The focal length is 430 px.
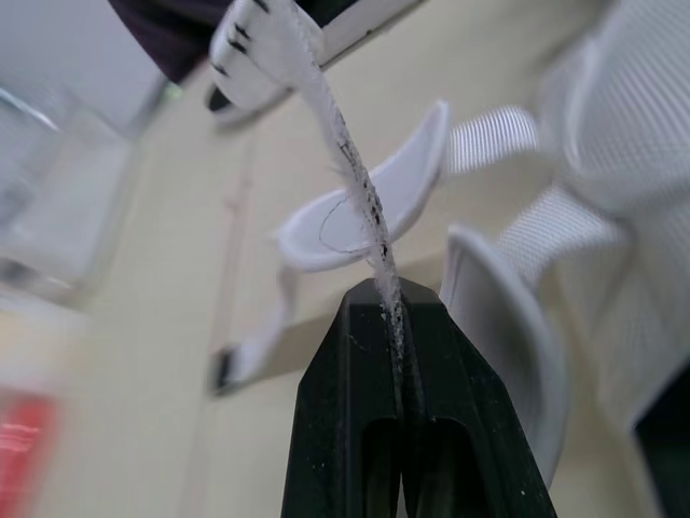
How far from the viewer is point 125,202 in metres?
0.505

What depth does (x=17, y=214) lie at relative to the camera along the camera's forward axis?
414 millimetres

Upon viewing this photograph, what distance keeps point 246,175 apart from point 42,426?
248mm

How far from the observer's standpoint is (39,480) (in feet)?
0.973

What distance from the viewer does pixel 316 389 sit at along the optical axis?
64 millimetres

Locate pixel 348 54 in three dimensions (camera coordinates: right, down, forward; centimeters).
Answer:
(0.2, -15.8, 32.9)

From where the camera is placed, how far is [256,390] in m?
0.202

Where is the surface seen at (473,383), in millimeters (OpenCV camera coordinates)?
(19, 19, 64)

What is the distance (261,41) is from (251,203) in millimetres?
129

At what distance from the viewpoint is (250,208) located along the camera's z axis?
304 millimetres

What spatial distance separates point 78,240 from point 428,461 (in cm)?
46.6

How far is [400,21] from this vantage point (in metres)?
0.307

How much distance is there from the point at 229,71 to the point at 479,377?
0.350 m

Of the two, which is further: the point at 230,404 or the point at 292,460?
the point at 230,404

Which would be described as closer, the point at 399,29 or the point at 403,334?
the point at 403,334

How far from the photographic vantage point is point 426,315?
0.072m
